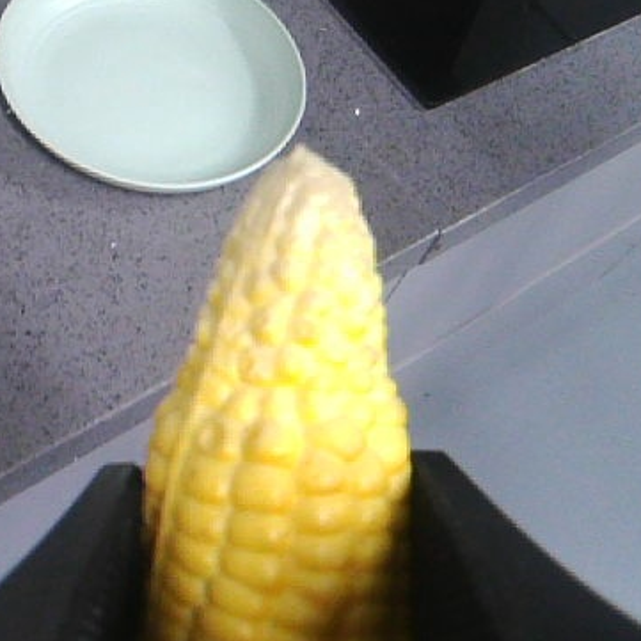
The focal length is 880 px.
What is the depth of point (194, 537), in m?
0.100
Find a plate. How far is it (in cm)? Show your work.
Pixel: (142, 66)
Edge pixels: (1, 22), (299, 122)
Apparent size = √((299 − 1)² + (122 − 22)²) = 314 px
Real size ≈ 19.2 cm
Distance from the camera = focal length × real size / apparent size = 880 × 19.2 / 314 = 53.8 cm
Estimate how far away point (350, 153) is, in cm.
58.1
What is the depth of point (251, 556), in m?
0.098
